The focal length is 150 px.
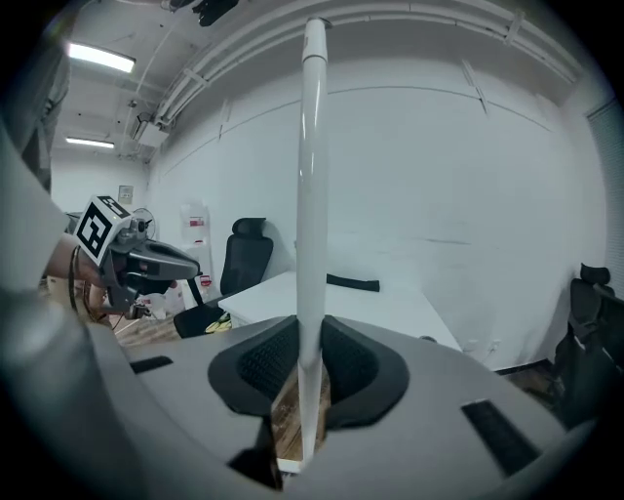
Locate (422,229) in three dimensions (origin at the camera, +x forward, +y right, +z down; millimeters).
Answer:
(711, 617, -104)

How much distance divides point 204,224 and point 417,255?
1.956 meters

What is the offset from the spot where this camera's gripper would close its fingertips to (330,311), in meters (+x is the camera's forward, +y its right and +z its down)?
(0.461, 0.079, 0.198)

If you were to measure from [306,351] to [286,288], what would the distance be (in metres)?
0.693

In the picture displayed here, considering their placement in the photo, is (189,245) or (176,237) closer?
(189,245)

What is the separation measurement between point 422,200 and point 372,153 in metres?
0.400

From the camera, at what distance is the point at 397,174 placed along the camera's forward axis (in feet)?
2.390

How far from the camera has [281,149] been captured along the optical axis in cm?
100.2

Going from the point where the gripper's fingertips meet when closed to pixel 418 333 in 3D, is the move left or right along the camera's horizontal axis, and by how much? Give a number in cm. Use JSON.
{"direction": "right", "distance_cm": 37.0}

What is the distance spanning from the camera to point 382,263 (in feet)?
2.696

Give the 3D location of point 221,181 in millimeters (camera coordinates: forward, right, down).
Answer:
(1310, -934, -697)

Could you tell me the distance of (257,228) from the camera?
41.16 inches

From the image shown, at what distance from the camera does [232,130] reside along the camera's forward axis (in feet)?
3.945

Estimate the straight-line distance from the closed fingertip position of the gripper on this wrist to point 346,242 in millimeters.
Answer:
824

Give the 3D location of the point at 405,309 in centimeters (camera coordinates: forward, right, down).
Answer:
(56.8, 41.3, 26.9)

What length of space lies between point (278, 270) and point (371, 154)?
3.394 ft

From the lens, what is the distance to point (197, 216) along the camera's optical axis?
1.348m

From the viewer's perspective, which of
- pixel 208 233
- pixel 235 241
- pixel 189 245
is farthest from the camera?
pixel 208 233

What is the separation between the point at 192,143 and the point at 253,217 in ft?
6.163

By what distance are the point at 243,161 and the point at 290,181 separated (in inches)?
23.21

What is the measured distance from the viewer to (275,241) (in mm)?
1109

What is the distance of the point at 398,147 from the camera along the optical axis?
0.700 m

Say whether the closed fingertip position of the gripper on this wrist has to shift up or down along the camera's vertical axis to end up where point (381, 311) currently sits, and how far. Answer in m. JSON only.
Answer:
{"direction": "down", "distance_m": 0.212}

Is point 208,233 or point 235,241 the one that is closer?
point 235,241

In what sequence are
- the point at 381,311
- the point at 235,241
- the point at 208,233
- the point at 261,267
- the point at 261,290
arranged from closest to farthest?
the point at 381,311 < the point at 261,290 < the point at 261,267 < the point at 235,241 < the point at 208,233

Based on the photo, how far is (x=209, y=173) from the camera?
1400mm

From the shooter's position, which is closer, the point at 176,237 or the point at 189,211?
the point at 189,211
